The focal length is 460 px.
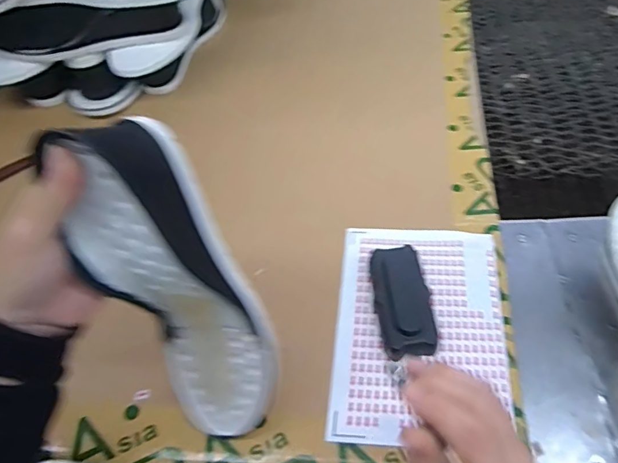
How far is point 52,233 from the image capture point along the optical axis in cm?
27.3

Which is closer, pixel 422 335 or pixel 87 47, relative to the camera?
pixel 422 335

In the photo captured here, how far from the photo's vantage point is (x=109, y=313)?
2.352 ft

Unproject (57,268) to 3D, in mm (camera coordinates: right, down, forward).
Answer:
(-143, 22, 282)

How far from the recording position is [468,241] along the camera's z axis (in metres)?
0.451

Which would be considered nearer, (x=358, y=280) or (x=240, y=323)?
(x=240, y=323)

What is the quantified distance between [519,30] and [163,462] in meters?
0.762

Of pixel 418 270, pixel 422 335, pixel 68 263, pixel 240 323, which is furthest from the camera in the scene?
pixel 418 270

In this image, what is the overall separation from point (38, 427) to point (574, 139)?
2.063ft

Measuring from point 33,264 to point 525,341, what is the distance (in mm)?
381

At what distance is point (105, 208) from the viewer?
0.276m

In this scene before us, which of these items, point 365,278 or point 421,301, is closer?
point 421,301

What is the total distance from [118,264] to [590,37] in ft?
2.476

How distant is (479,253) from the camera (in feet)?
1.445

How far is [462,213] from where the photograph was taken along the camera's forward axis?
47.9 cm

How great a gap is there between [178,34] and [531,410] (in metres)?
0.595

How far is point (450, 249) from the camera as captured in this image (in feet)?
1.474

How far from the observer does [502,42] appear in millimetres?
702

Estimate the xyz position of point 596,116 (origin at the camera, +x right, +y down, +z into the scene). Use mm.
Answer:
(389, -155, 587)

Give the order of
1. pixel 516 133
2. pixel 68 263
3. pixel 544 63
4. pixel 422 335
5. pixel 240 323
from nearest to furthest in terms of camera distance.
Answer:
pixel 68 263
pixel 240 323
pixel 422 335
pixel 516 133
pixel 544 63

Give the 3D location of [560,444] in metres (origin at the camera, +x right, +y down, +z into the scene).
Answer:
(0.205, 0.174, 0.348)

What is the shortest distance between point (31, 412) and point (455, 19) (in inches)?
28.59

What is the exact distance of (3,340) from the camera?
11.72 inches
